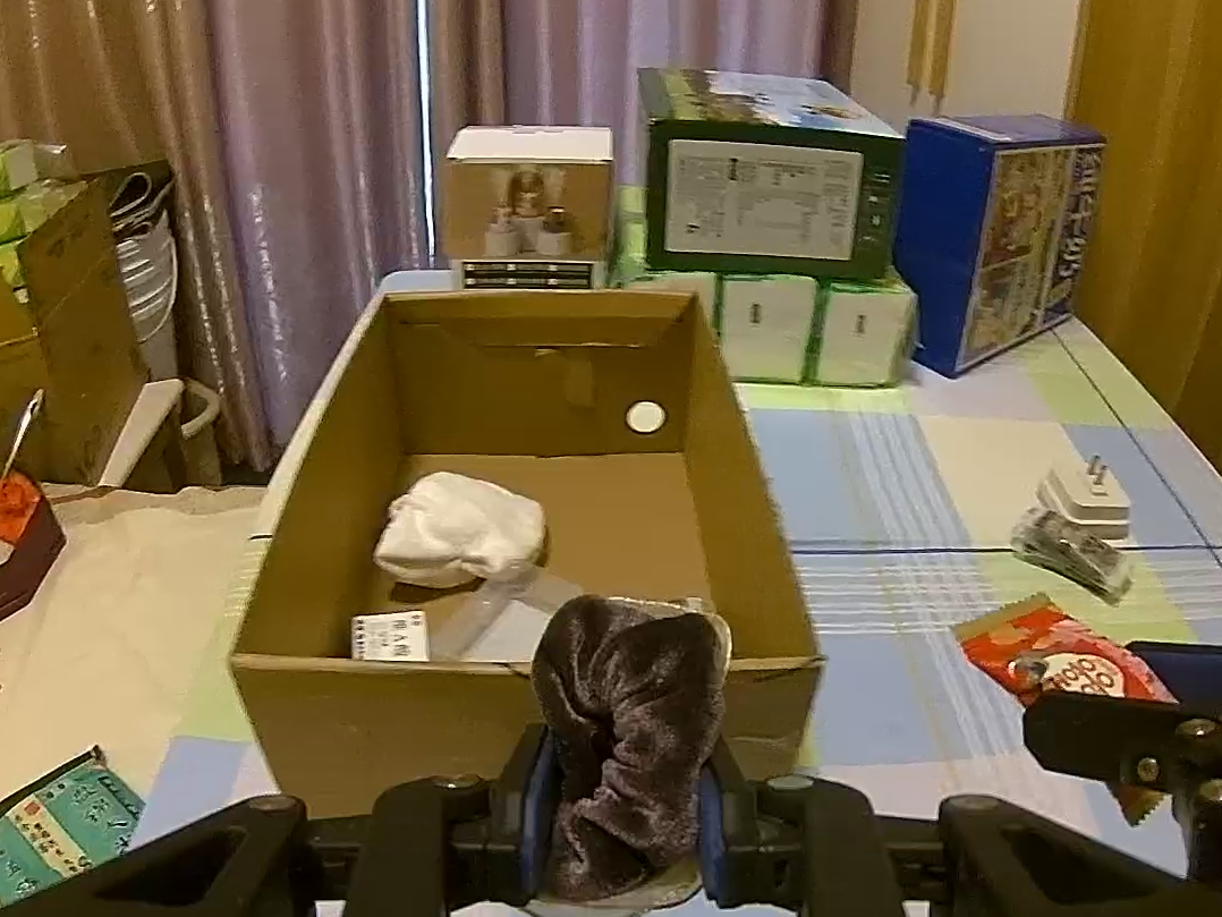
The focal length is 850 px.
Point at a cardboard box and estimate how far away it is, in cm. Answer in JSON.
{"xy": [771, 175], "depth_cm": 60.9}
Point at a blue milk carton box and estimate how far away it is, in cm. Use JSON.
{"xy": [998, 195], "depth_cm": 63.9}
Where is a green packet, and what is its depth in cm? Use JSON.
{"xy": [71, 820], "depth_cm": 60.3}
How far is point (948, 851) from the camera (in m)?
0.089
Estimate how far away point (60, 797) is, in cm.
62.1
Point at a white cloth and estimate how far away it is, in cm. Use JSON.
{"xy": [456, 528], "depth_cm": 48.6}
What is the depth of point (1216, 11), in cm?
66.8
